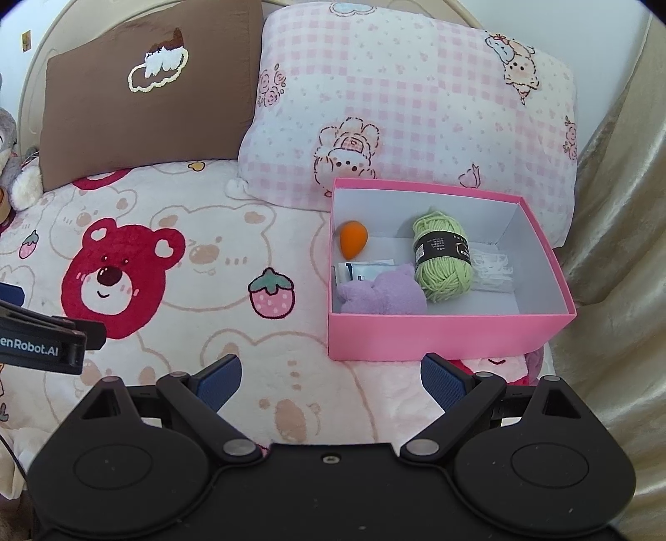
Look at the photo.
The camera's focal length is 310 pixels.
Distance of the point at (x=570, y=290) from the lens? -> I'd say 24.7 inches.
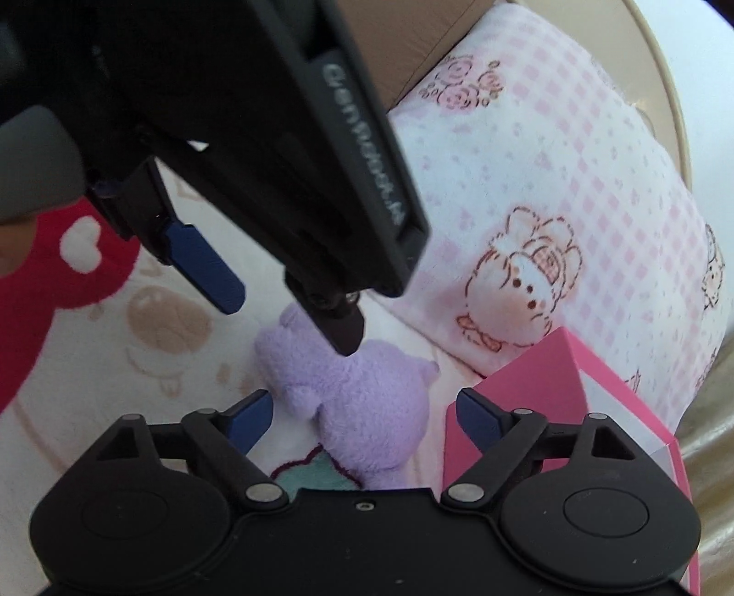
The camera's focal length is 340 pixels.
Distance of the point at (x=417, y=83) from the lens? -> I'd say 10.8 inches.
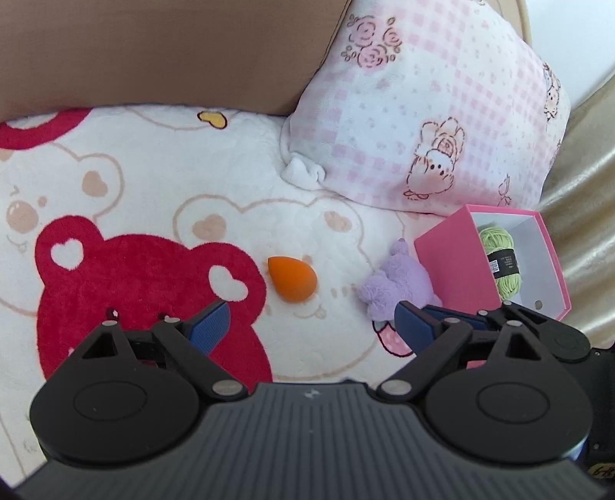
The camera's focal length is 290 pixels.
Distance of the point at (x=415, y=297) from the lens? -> I'd say 12.3 inches.
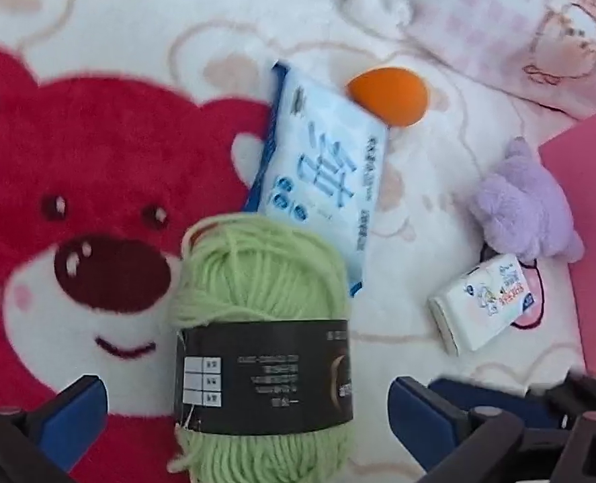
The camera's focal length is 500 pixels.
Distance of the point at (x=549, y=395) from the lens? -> I'd say 7.1 inches.
